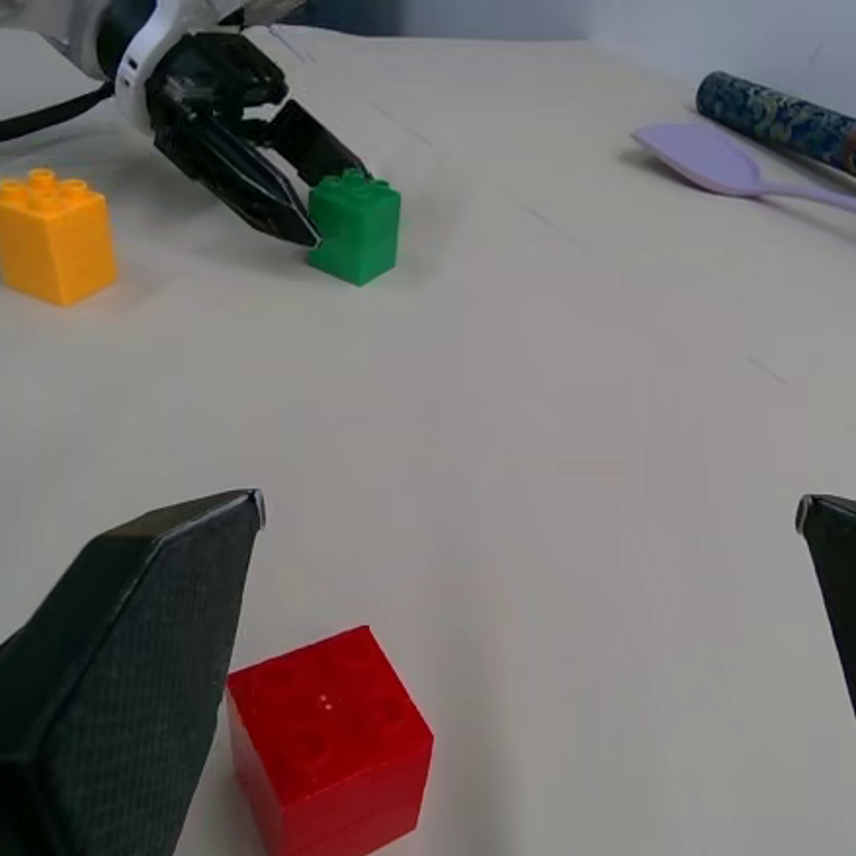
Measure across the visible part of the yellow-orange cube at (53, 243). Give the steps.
Actual span ≈ 4.9 cm
Edge pixels: (36, 169), (68, 303)
Span in the image = √((68 - 36)² + (303 - 169)²) = 138 px
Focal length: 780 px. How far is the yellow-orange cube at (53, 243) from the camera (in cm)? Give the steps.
Distance from the camera = focal length · actual span / span in the image = 780 · 4.9 / 138 = 27.7 cm
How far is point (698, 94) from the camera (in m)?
0.697
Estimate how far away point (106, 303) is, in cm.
30.4
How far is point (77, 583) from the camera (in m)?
0.068
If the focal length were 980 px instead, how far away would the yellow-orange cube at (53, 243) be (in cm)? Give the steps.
Distance from the camera = focal length · actual span / span in the image = 980 · 4.9 / 138 = 34.8 cm
